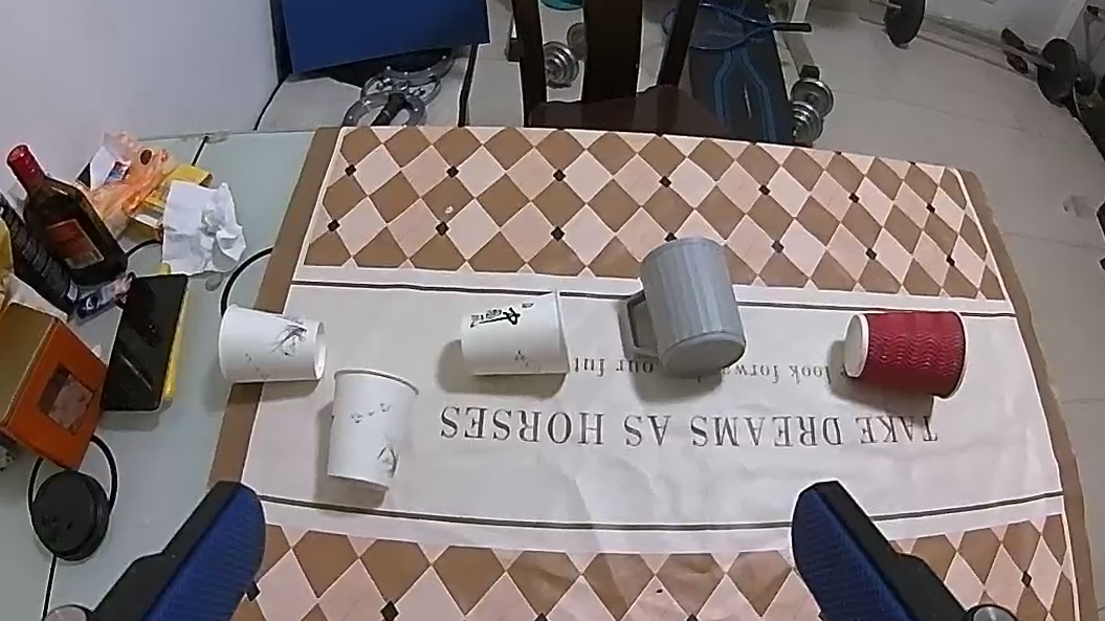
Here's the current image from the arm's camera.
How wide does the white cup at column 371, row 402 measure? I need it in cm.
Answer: About 6.1 cm.
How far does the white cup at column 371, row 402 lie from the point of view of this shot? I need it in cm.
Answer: About 49.4 cm.
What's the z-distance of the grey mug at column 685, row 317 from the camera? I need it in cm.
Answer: About 52.6 cm.
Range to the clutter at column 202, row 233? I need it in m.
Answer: About 0.655 m.
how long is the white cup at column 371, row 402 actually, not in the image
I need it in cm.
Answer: About 8.9 cm.
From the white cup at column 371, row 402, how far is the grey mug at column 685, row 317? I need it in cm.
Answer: About 26.6 cm.
